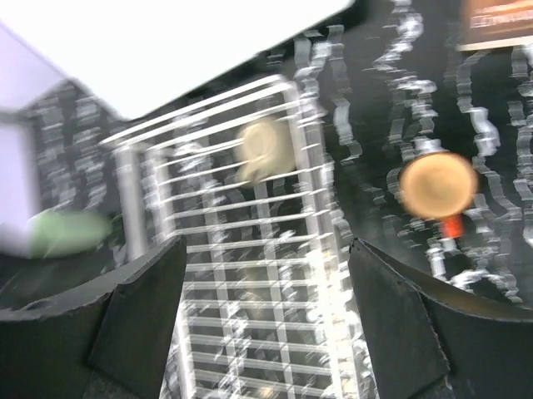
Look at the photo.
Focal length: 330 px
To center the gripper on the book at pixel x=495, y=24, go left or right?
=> Right.
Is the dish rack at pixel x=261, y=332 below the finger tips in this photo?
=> Yes.
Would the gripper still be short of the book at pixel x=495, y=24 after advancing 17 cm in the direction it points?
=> Yes.
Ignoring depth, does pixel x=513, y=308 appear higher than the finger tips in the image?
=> No.
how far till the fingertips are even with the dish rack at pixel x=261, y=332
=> 0.081 m.
